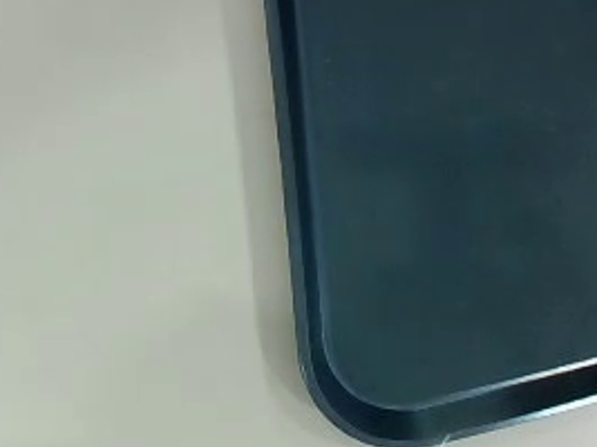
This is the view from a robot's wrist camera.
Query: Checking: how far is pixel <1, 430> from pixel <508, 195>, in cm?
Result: Around 24.1 centimetres, point to point.
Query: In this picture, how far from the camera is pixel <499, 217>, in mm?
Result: Pixel <499, 217> sits about 352 millimetres away.
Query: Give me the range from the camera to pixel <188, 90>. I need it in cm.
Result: Looks like 30.4 centimetres.
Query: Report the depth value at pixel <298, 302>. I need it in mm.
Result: Close to 328 millimetres.
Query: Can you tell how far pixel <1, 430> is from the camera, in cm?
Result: Pixel <1, 430> sits about 31.4 centimetres away.
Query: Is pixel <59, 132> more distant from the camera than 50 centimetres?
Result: no
